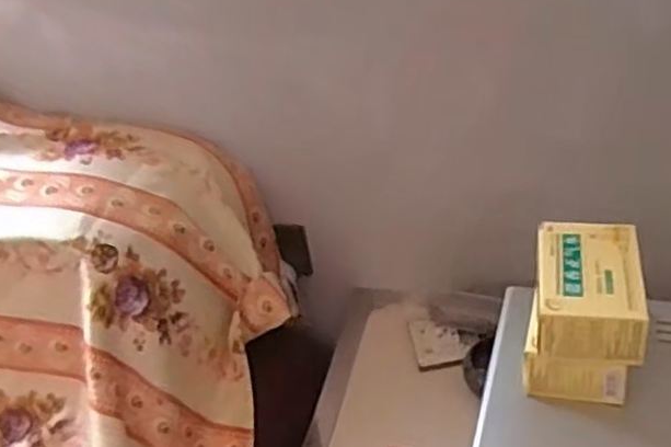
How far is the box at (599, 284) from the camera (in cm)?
54.3
